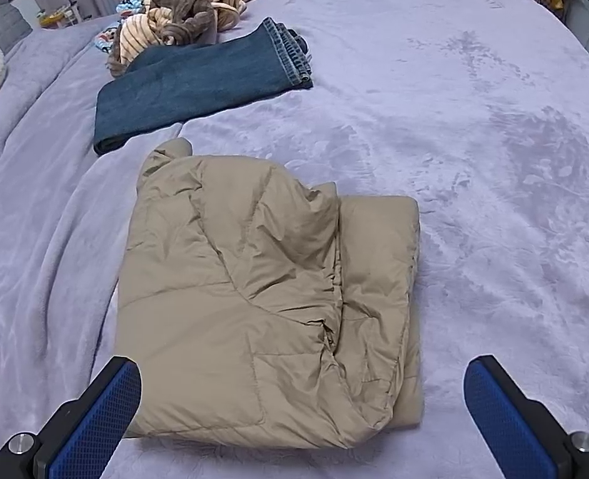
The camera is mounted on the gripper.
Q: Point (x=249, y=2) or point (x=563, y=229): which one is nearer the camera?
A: Point (x=563, y=229)
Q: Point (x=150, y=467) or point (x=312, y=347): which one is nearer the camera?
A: Point (x=312, y=347)
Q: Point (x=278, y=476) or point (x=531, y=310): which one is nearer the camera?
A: Point (x=278, y=476)
